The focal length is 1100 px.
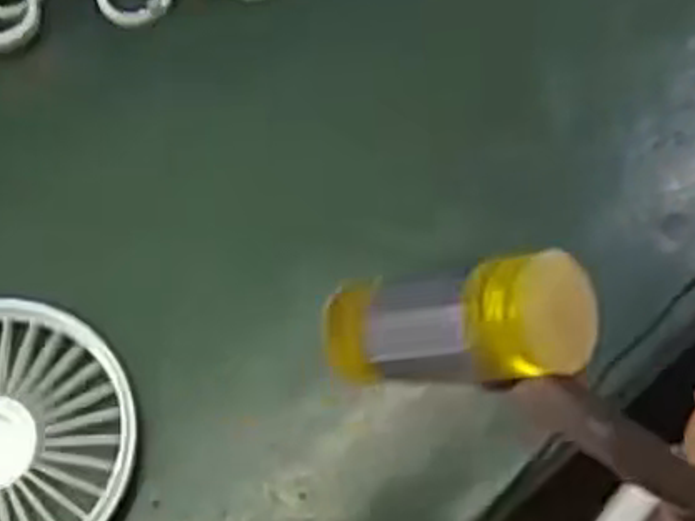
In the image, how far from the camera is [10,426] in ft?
1.090

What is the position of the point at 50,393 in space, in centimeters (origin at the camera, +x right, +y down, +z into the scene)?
(-9.0, 4.1, 33.7)

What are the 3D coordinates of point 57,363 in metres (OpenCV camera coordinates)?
(-0.089, 0.032, 0.341)

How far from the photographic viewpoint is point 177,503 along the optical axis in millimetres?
333

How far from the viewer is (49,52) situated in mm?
394

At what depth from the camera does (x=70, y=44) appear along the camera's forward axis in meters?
0.396

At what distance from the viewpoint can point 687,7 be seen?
15.67 inches

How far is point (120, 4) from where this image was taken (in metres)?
0.390

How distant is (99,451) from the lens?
32.9 centimetres

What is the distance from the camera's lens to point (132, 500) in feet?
1.089

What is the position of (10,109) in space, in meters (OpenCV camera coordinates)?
(-0.117, -0.053, 0.388)

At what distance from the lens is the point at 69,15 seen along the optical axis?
1.296 ft
